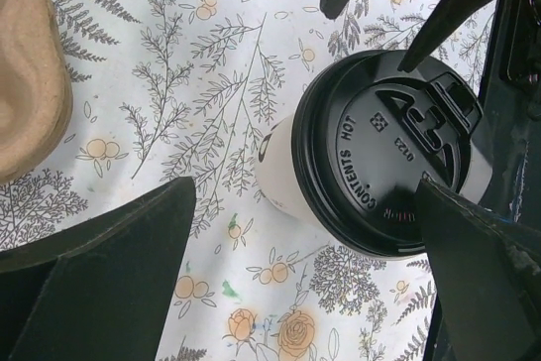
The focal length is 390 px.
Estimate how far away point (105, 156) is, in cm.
21.7
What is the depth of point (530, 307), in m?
0.07
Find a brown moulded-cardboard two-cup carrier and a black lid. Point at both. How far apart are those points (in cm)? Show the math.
Brown moulded-cardboard two-cup carrier: pixel (36, 97), depth ≈ 15.0 cm
Black lid: pixel (375, 125), depth ≈ 15.0 cm
Gap across the image ≈ 13.2 cm
Depth gap = 15.0 - 15.0 = 0.0 cm
Straight-line distance = √(gap across the image² + depth gap²) = √(13.2² + 0.0²) = 13.2 cm
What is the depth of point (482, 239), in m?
0.10
